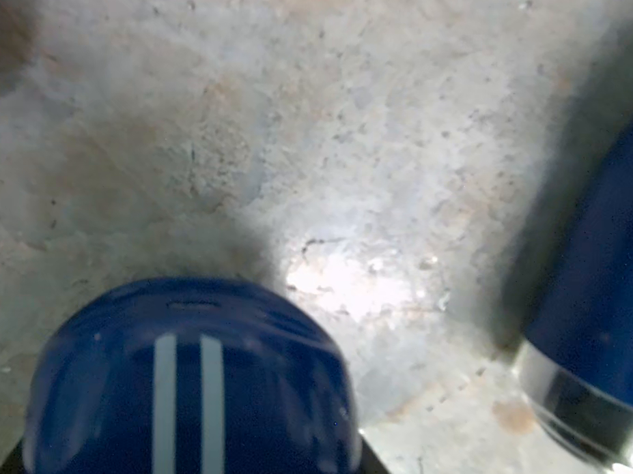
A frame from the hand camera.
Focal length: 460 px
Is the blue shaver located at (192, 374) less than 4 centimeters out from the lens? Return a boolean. false
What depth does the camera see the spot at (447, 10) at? 9.2 centimeters
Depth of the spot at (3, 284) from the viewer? 8.0 centimeters
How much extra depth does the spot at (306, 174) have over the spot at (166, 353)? 2.7 centimeters
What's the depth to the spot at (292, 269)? 10.0 centimeters
